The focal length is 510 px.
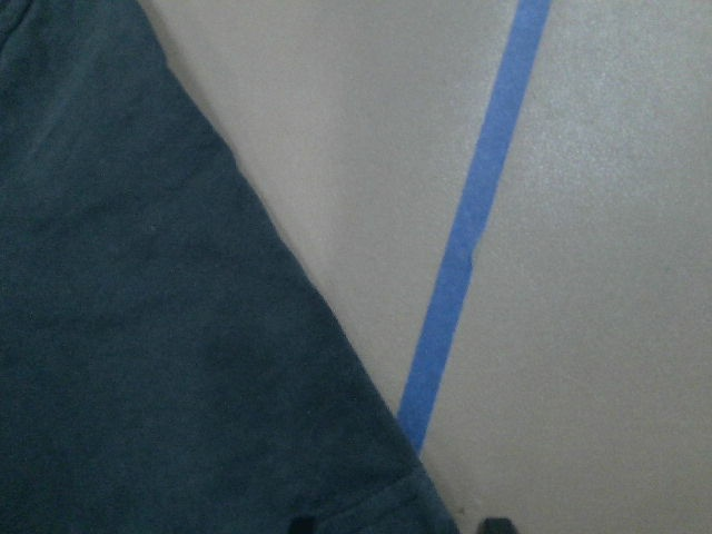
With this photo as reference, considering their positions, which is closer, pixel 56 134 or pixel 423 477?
pixel 423 477

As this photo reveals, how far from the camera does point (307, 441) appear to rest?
0.516ft

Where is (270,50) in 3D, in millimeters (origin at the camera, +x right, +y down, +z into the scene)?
(-30, -75, 180)

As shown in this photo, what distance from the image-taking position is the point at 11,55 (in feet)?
0.618

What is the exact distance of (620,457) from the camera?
14.6cm

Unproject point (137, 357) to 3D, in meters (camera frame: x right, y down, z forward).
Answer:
(-0.072, 0.030, 0.169)

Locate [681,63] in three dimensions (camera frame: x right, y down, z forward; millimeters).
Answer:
(101, -63, 159)

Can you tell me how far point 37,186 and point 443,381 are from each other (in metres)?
0.155

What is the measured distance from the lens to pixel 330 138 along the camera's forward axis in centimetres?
17.3

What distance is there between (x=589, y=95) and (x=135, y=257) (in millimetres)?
157

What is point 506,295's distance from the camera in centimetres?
15.7

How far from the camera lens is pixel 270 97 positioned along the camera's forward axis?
0.178m

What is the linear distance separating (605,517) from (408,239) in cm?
9.8

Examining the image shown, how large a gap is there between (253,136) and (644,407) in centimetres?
14.9

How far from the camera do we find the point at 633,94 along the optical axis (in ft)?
0.525

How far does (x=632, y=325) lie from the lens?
15.1cm

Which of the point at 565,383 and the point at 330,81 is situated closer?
the point at 565,383

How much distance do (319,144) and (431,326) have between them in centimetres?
7.1

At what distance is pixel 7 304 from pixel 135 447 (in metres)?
0.068

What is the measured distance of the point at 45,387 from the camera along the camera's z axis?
169mm

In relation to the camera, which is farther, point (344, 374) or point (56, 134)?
point (56, 134)
